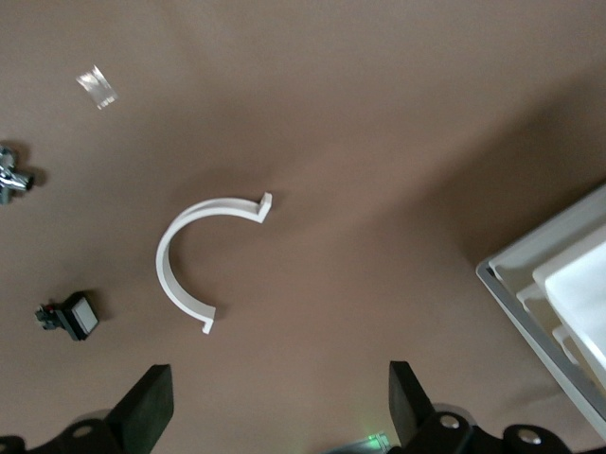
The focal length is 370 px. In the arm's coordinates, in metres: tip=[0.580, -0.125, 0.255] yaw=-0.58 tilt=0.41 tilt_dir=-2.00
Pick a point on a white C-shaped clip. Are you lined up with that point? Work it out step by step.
White C-shaped clip: pixel (165, 261)
Where the gripper would land: (278, 174)
Offset right in the picture ≈ -0.136 m
Offset up in the picture ≈ -0.094 m
Picture right, in the arm's axes = (cos(yaw), sin(yaw)) = (cos(-0.58), sin(-0.58)) = (0.836, -0.548)
Picture up, in the arm's axes = (-sin(yaw), cos(yaw)) = (0.548, 0.836)
Move = offset right × picture right + offset up × picture up = -0.136 × (0.836, -0.548) + (-0.094) × (0.548, 0.836) = (-0.165, -0.004) m
Target = tip + move = (0.580, -0.125) + (-0.165, -0.004) = (0.415, -0.129) m
Length of the move = √((-0.165)² + (-0.004)²) = 0.165 m
Lined up (within 0.02 m)? 0.165 ≥ 0.02, so no
